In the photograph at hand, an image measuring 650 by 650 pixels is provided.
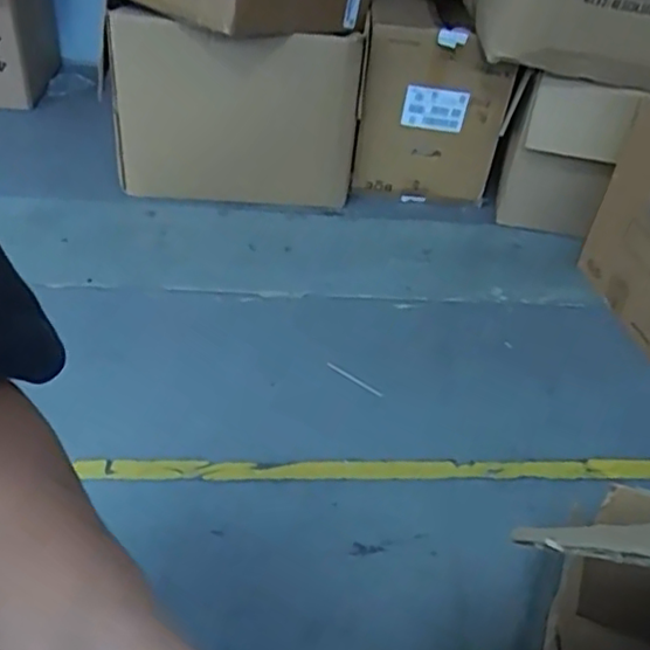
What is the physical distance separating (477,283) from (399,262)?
18.8 cm

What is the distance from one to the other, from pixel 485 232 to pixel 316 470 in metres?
0.79

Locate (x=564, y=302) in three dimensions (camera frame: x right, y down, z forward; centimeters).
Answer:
(53.9, -5.1, 158.0)

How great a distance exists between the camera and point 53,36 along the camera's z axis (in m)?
2.02

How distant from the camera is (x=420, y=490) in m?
1.19

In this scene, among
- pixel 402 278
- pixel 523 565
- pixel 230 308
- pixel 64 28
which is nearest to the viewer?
pixel 523 565

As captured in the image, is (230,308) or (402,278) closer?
(230,308)

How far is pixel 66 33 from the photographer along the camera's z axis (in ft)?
6.52

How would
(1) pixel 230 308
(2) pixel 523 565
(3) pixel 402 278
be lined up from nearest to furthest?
1. (2) pixel 523 565
2. (1) pixel 230 308
3. (3) pixel 402 278

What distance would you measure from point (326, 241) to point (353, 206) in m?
0.16

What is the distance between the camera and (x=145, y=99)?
60.81 inches

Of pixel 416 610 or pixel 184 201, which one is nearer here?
pixel 416 610

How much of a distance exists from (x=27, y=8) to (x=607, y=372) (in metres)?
1.63

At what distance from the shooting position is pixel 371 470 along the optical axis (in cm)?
121.7

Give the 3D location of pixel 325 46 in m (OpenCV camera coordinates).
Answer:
(0.001, -0.572, 1.442)

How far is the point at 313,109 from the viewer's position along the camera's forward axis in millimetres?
1510

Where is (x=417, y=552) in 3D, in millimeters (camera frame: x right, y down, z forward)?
(144, 352, 1103)

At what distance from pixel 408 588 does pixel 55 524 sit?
0.91 meters

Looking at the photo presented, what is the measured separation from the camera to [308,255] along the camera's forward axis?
5.348 feet

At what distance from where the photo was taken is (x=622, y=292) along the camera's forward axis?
5.088ft

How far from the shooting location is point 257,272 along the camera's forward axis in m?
1.61

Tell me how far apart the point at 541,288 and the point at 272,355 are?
0.65 m
